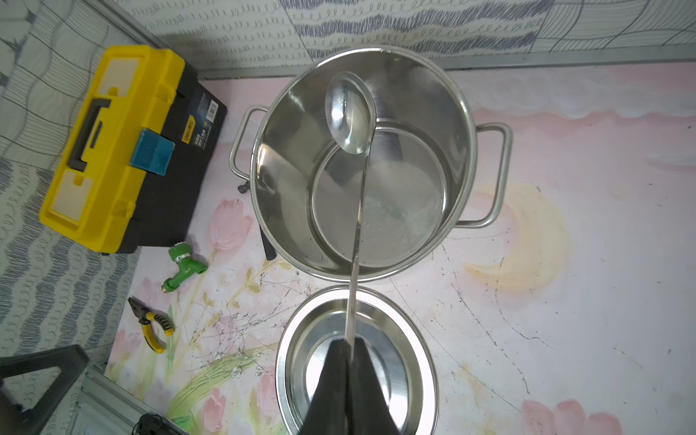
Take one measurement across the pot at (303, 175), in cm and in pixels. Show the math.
Physical span ~ 25.9 cm
Edges: (258, 220), (468, 109)
Span in the image = sqrt((468 - 258)**2 + (220 - 109)**2) = 238 px
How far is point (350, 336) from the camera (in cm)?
9.2
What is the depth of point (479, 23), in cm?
38.6
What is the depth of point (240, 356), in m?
0.458
